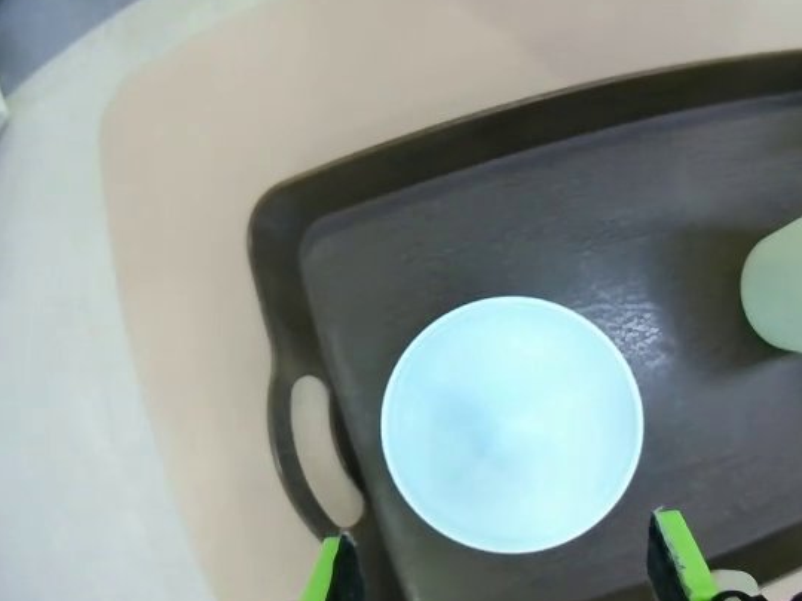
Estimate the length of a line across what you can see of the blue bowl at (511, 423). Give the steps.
True span ≈ 12.0 cm
Edges: (380, 425), (643, 425)
Apparent span = 643 - 380 = 263 px
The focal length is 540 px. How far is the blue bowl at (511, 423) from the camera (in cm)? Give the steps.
Distance from the camera = focal length · true span / apparent span = 540 · 12.0 / 263 = 24.6 cm
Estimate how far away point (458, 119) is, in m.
0.26
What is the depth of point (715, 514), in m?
0.29
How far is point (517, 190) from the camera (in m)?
0.28
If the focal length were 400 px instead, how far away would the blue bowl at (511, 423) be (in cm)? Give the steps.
Distance from the camera = focal length · true span / apparent span = 400 · 12.0 / 263 = 18.3 cm
